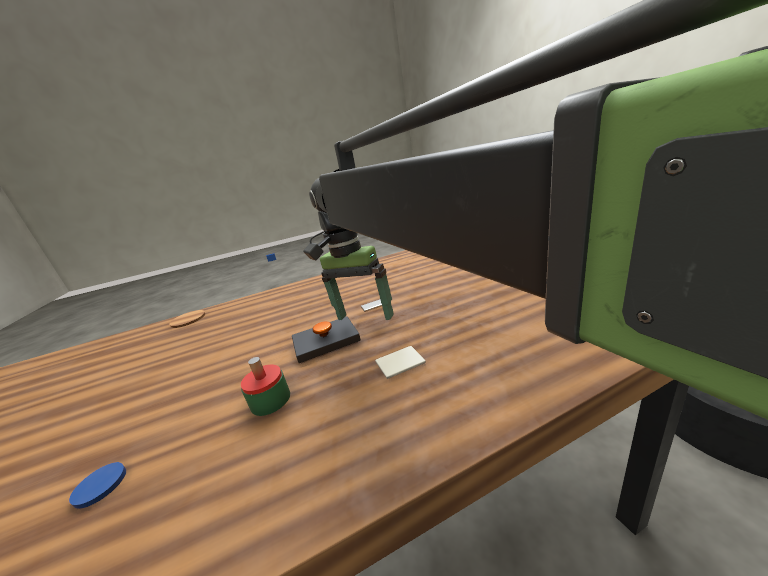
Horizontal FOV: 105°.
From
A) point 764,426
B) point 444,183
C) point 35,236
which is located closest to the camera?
point 444,183

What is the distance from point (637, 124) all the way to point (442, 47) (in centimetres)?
676.1

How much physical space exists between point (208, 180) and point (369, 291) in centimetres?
647.8

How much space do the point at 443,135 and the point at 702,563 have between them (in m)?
6.437

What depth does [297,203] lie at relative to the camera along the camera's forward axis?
666.0cm

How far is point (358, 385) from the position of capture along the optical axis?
0.520 metres

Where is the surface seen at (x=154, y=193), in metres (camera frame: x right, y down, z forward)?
(-4.423, -1.821, 5.642)

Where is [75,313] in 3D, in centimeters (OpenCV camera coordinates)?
(-443.7, 36.7, 421.1)

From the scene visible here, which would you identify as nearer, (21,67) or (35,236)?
(21,67)

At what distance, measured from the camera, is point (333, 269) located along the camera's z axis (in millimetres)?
600

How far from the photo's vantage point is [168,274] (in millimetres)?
5491

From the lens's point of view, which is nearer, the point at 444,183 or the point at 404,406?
the point at 444,183

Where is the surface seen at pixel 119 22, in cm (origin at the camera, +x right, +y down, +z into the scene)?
(-433.9, -435.6, 480.3)

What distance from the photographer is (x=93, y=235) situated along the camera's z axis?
5491 millimetres

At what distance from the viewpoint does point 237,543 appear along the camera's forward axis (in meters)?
0.321

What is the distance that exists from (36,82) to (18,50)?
41.9 centimetres

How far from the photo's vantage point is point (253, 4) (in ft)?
17.566

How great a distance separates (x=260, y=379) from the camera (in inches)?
19.50

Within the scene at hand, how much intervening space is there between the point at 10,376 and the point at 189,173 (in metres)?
6.221

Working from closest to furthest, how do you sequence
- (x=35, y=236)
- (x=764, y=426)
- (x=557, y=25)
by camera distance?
(x=764, y=426)
(x=557, y=25)
(x=35, y=236)

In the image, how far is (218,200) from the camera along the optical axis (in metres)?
6.070

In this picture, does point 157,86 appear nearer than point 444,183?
No

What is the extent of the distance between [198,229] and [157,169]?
1.241m
